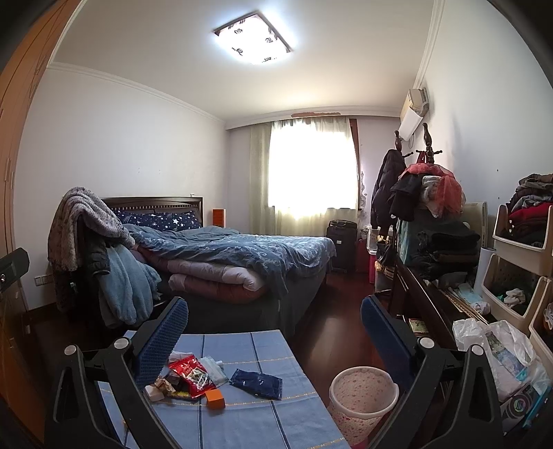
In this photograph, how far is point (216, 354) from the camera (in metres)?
0.555

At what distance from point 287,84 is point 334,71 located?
705 millimetres

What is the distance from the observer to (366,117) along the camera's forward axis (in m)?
2.894

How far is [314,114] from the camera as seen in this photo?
10.143ft

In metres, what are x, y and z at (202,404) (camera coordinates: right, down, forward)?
(-0.163, 0.385, 0.352)

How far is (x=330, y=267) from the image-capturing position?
2.417m

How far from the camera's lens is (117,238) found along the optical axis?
0.849 m

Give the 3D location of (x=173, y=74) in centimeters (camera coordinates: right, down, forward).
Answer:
(-123.5, -201.8, 182.3)

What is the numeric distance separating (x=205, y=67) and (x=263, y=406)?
2.903 meters

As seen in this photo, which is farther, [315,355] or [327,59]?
[327,59]

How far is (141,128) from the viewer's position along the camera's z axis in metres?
2.115

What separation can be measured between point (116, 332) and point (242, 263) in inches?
29.35

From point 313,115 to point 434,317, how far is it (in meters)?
3.464

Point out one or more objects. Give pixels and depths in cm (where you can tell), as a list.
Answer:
- plastic bag (500, 355)
- dark blue packet (256, 383): 42.6 cm
- red snack wrapper (189, 376): 40.1 cm
- dark desk (425, 307): 64.6 cm
- coat rack (427, 137): 133.5 cm
- small orange box (214, 399): 34.5 cm

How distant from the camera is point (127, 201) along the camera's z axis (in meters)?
2.077

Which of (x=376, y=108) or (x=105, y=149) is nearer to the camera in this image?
(x=105, y=149)

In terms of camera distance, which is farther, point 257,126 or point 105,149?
point 257,126

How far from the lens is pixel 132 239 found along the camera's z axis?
100.7 centimetres
